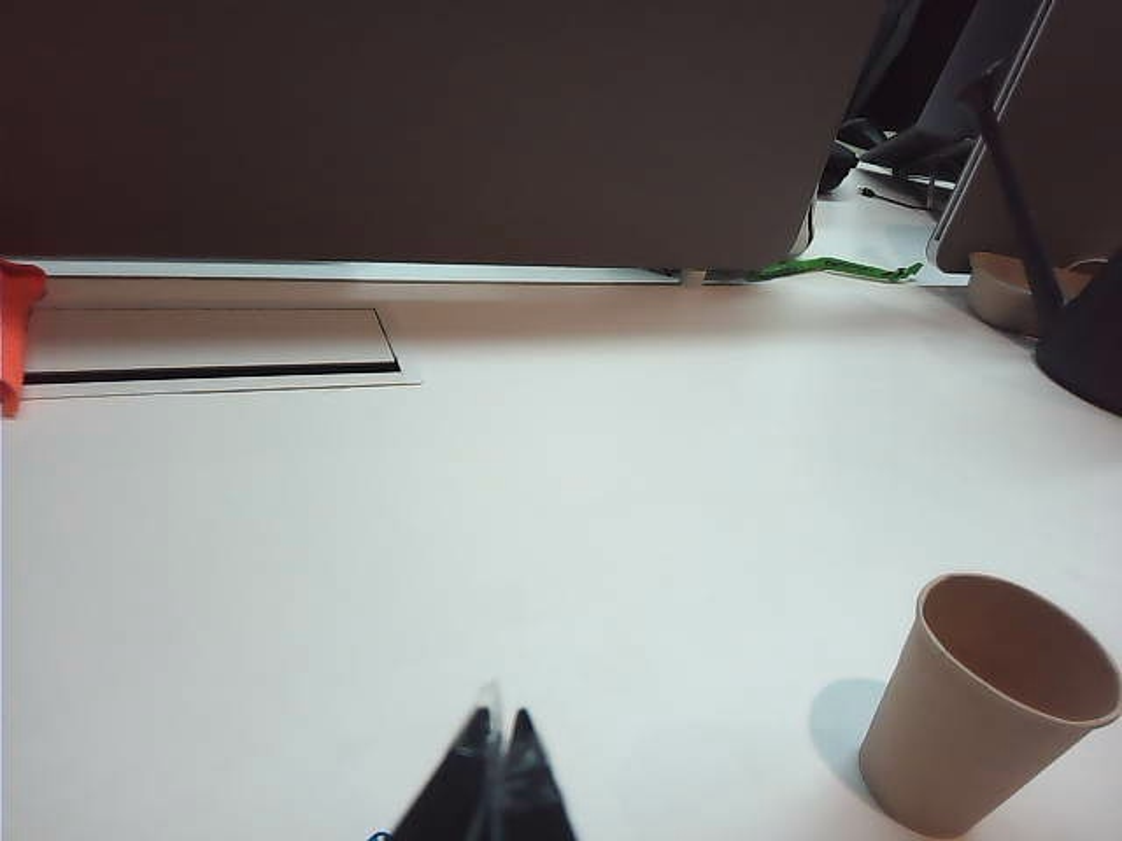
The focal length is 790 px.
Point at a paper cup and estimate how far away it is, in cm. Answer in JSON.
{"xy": [993, 729], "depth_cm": 29.0}
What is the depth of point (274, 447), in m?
0.457
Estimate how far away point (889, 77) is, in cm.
219.3
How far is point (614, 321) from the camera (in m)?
0.682
